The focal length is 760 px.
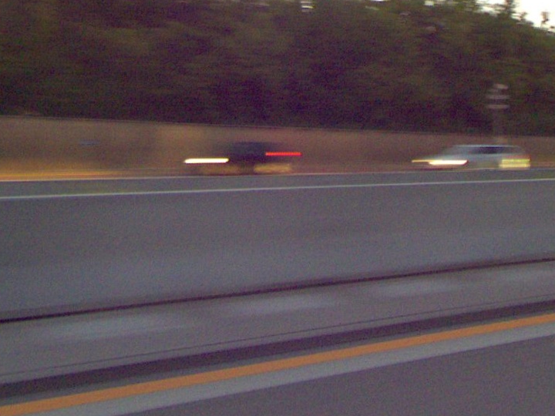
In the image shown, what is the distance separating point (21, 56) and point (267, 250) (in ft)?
108

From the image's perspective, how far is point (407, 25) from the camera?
173ft

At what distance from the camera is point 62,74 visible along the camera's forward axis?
3657cm

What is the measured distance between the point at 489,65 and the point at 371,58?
10.5 metres

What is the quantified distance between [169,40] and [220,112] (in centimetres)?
485

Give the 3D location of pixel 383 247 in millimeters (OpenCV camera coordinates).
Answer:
(992, 349, 7124)

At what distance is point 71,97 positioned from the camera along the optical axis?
35.9m

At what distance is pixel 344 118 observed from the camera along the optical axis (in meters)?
43.1

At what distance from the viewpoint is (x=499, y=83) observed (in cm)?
5125

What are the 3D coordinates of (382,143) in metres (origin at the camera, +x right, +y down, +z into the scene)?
(5.77, -3.40, 41.41)

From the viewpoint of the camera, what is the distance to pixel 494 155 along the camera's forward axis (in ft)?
116

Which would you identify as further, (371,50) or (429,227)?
(371,50)

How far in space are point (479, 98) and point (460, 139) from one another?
22.5 ft

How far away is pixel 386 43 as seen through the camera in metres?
46.4

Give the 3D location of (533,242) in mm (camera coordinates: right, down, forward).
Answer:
(2699, 337, 8025)

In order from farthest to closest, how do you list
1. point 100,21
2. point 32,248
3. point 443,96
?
1. point 443,96
2. point 100,21
3. point 32,248

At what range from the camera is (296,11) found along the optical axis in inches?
1803

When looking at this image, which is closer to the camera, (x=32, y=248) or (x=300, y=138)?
(x=32, y=248)

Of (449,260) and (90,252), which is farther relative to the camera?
(449,260)

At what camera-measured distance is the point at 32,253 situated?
5.62 m

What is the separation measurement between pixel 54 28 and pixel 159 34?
564 cm

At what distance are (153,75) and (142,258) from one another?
3368 centimetres

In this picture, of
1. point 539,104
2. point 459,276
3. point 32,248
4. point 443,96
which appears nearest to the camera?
point 32,248
